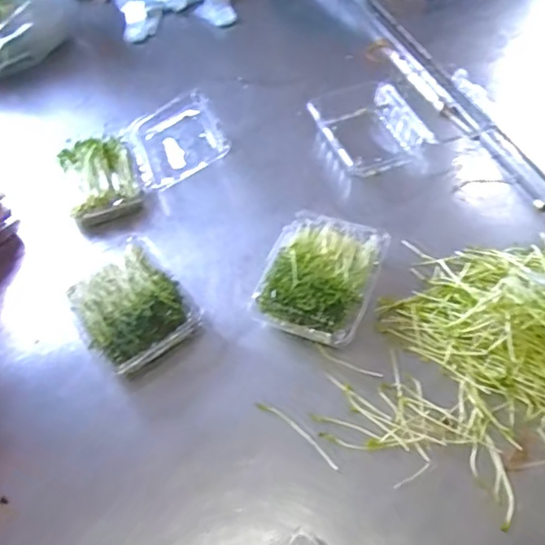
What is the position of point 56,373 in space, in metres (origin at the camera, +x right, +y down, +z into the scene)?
(-0.266, 0.125, 0.675)

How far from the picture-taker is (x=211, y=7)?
1077 millimetres

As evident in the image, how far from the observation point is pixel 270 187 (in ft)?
2.682

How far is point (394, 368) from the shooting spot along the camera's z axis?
630mm

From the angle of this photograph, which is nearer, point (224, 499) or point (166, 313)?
point (224, 499)

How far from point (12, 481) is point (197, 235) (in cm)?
38.0

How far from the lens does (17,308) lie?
2.481 ft

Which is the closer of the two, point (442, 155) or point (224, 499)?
point (224, 499)

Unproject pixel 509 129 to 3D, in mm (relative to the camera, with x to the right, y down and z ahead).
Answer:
(366, -221, 846)

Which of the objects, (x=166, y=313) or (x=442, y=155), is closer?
(x=166, y=313)

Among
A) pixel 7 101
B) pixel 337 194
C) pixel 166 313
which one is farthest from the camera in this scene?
pixel 7 101

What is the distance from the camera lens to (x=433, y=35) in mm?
1019

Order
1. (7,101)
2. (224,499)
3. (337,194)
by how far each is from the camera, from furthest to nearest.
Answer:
1. (7,101)
2. (337,194)
3. (224,499)

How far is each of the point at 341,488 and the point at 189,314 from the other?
0.259m

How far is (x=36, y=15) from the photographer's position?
94.3 centimetres

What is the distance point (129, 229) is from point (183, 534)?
1.396 feet

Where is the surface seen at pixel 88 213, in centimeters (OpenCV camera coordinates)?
(-26.3, -8.4, 78.1)

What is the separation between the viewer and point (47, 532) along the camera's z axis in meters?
0.563

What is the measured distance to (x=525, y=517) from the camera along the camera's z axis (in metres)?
0.531

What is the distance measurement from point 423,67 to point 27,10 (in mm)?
675

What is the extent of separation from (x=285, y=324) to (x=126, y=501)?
25.4cm

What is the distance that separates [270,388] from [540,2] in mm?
987

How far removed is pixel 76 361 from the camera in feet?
2.231
